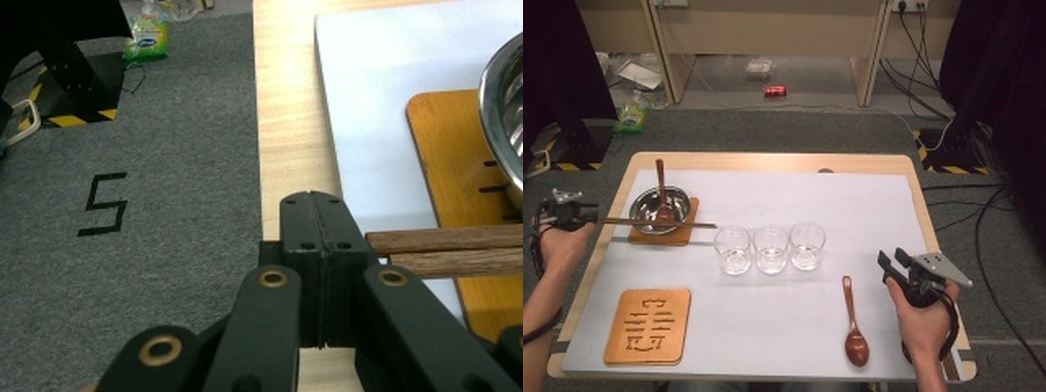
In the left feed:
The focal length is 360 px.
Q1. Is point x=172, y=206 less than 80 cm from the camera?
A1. No.

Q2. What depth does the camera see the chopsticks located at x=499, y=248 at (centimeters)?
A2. About 9.5 cm.

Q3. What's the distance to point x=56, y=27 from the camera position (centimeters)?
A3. I'd estimate 112.4 cm.

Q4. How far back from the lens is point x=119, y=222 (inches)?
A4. That's 38.5 in.

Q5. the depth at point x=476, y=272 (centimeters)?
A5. Estimated at 9.4 cm.

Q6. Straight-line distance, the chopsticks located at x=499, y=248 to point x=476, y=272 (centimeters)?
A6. 0.9 cm

